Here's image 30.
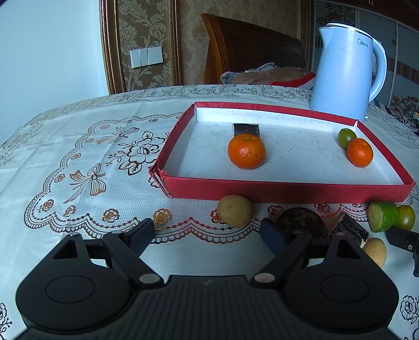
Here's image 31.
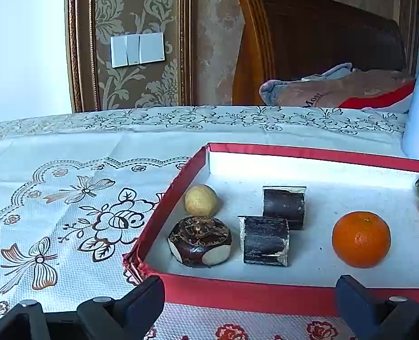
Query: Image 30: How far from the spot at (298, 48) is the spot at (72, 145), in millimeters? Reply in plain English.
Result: It's about 2610 millimeters.
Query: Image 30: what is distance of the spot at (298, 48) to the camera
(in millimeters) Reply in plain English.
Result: Somewhere near 1889 millimeters.
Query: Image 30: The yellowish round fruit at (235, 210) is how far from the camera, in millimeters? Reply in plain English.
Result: It's about 152 millimeters away.
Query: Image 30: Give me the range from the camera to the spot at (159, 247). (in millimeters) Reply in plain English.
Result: 146 millimeters from the camera.
